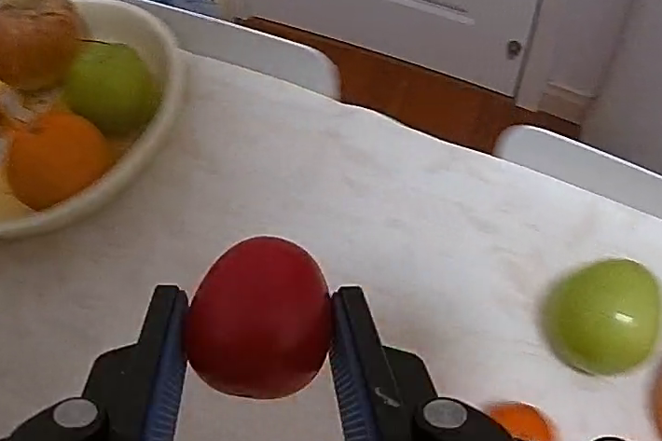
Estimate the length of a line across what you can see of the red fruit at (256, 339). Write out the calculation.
Physical span ≈ 3.3 cm
Edge pixels: (245, 396), (277, 238)
Span in pixels = √((277 - 245)² + (396 - 238)²) = 161 px
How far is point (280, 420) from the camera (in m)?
0.230
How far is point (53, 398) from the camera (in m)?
0.244
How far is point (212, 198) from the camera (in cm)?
31.0
